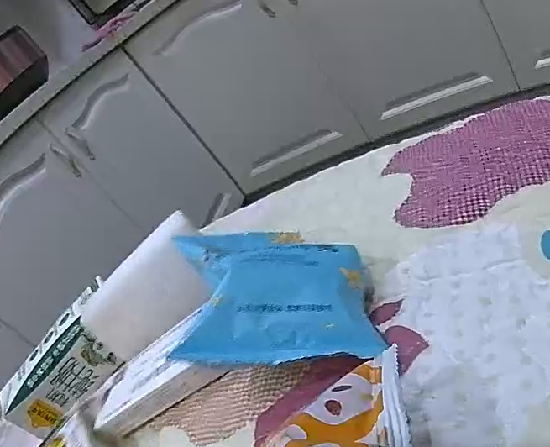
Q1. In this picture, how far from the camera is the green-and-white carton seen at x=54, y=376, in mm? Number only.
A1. 326

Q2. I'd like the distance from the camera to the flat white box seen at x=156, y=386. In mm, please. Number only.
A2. 259

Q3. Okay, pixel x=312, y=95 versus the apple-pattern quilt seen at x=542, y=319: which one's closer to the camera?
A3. apple-pattern quilt seen at x=542, y=319

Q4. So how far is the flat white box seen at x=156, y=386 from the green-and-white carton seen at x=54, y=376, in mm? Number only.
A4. 114

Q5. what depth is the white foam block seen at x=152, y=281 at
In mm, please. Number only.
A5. 300

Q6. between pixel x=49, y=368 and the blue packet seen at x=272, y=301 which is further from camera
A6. pixel x=49, y=368

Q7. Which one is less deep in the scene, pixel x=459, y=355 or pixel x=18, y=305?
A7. pixel x=459, y=355

